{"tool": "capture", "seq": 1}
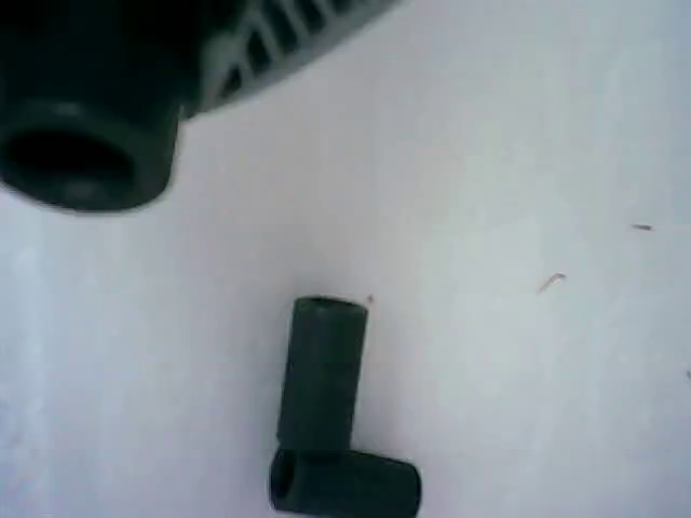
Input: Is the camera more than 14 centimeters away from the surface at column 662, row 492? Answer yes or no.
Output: yes
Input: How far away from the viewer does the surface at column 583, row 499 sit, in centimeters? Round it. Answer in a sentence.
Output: The surface at column 583, row 499 sits about 20 centimeters away.
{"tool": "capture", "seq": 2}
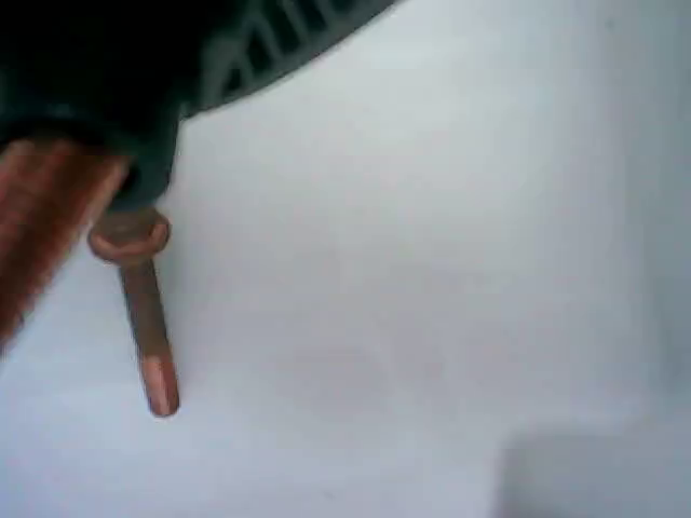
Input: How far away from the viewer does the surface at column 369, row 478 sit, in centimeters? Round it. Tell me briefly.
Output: Maybe 23 centimeters.
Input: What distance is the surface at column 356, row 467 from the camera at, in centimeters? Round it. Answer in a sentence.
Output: It's about 23 centimeters away.
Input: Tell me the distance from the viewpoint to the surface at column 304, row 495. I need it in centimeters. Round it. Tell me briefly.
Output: 22 centimeters, roughly.
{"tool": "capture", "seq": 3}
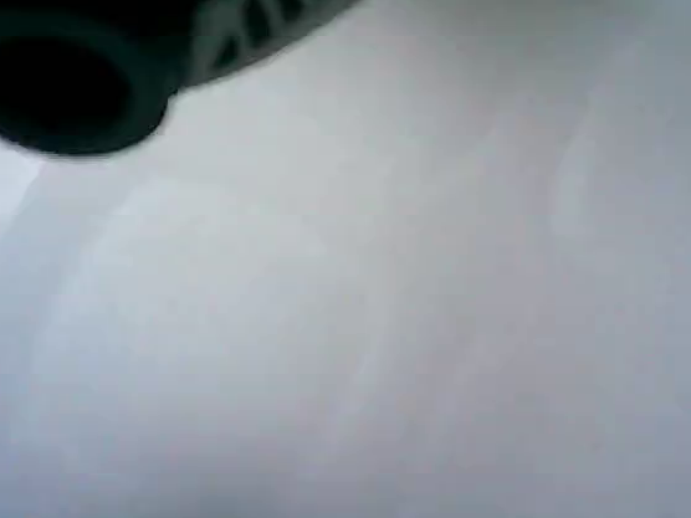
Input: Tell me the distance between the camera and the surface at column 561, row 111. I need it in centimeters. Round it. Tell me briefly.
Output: 23 centimeters from the camera.
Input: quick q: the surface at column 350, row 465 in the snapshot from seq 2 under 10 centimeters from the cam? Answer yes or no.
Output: no
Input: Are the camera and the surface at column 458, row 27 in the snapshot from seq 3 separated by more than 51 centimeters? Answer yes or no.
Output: no
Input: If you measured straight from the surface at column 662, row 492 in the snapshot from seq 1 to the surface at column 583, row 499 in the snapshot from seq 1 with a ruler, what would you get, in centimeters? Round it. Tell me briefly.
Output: 3 centimeters or so.
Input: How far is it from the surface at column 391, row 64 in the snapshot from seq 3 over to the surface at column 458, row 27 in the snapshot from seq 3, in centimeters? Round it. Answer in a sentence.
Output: They're about 3 centimeters apart.
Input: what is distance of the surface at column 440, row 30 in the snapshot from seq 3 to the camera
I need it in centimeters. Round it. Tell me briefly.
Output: 23 centimeters, roughly.
